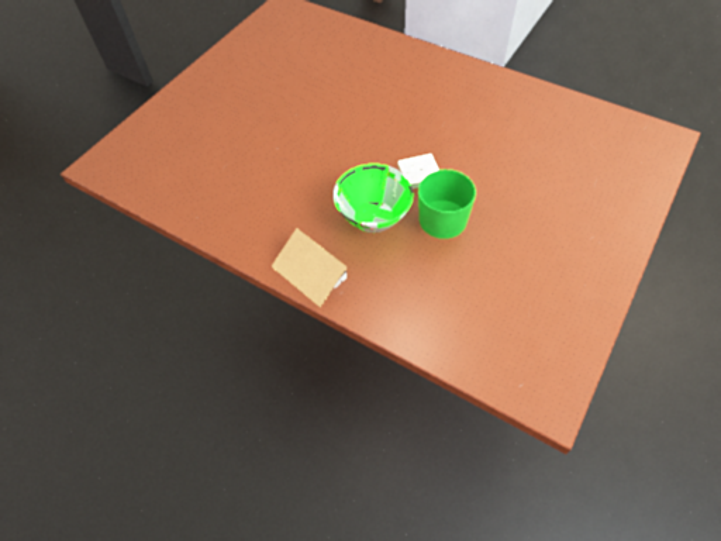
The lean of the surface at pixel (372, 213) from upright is 90°.
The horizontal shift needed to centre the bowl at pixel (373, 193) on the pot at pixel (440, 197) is 140 millimetres.
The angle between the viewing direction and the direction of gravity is 33°.
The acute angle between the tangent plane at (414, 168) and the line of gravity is 90°.
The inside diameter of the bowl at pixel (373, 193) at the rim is 148 millimetres.
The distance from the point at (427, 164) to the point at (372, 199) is 146 millimetres.
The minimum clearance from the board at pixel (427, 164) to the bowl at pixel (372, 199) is 44 millimetres.
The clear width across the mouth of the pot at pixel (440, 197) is 104 millimetres.
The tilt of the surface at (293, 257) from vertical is 57°.
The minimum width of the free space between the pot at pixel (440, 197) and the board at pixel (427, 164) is 47 millimetres.
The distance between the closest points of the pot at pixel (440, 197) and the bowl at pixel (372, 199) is 10 millimetres.
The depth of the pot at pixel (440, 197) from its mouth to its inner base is 84 millimetres.
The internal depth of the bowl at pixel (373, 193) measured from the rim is 70 millimetres.
